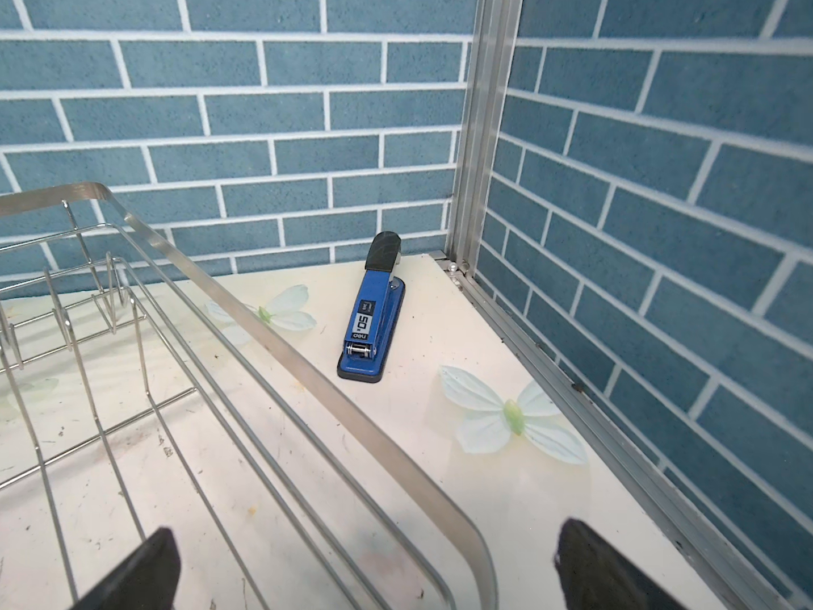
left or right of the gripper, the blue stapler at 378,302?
right
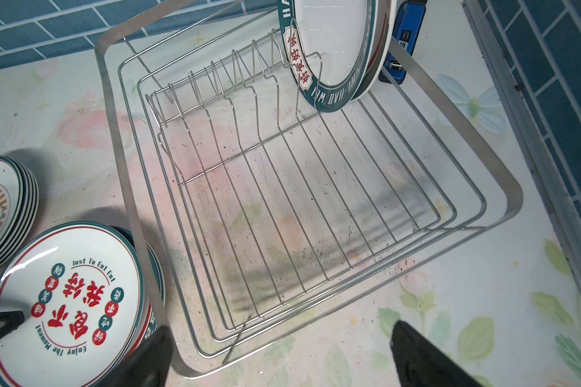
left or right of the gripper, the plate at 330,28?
right
